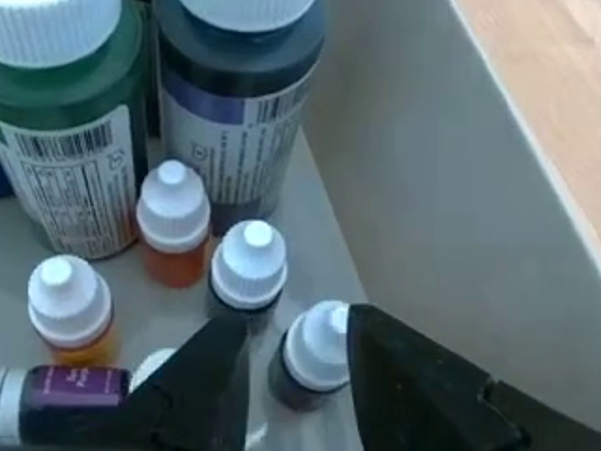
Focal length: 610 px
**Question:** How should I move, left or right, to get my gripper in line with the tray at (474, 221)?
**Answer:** Right, judging by the image.

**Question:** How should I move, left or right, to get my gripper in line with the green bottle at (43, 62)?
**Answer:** Left, judging by the image.

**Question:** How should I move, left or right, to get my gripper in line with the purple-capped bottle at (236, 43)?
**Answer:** Left, judging by the image.

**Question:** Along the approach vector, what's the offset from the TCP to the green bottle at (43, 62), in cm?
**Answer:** 0.6 cm or so.

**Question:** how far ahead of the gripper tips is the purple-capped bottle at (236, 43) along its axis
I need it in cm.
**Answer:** Approximately 2.0 cm.

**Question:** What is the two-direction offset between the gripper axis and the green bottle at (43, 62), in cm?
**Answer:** In gripper coordinates, pointing the fingers straight at the green bottle at (43, 62) calls for a shift of 4.3 cm to the left and 4.5 cm up.

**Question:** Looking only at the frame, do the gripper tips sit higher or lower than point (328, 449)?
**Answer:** In the frame, the gripper tips appear higher than point (328, 449).

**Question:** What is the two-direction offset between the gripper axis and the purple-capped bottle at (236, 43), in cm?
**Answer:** Go 1.1 cm to the left and 4.7 cm up.

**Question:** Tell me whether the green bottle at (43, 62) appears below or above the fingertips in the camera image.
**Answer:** The green bottle at (43, 62) appears above the fingertips in the camera image.

